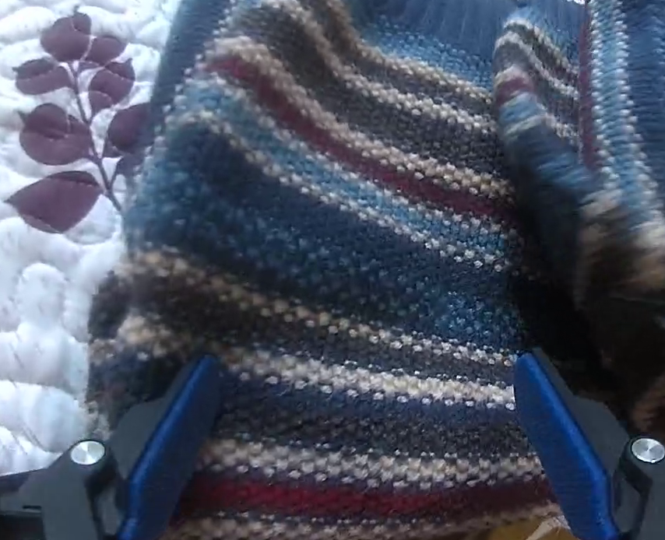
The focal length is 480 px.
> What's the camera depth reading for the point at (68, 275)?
13 cm
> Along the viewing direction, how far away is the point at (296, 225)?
13 cm
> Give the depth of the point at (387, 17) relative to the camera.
18 cm
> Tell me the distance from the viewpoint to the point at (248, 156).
13 cm
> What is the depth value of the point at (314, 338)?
13 cm
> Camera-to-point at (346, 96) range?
16 cm
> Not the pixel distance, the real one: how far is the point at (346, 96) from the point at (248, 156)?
5 cm
